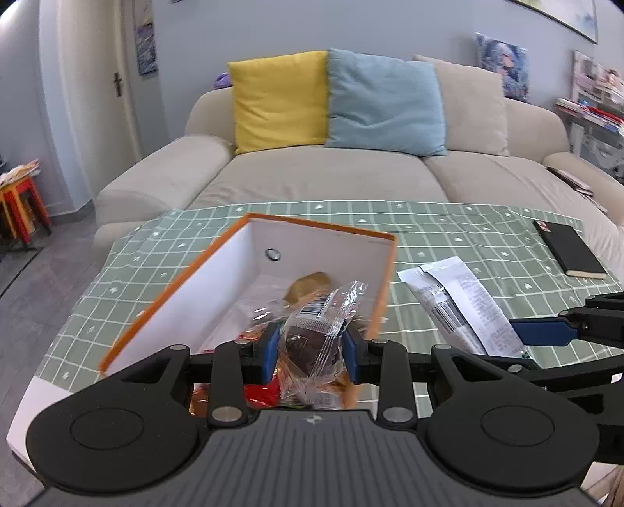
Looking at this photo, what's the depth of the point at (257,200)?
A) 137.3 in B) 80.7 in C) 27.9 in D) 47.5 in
C) 27.9 in
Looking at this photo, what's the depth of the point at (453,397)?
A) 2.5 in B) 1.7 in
A) 2.5 in
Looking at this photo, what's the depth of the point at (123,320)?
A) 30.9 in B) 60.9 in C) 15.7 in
C) 15.7 in
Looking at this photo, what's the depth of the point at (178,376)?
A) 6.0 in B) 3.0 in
B) 3.0 in
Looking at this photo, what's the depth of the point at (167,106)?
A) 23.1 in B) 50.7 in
B) 50.7 in
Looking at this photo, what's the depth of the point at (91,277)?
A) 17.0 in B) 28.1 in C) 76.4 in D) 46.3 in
D) 46.3 in
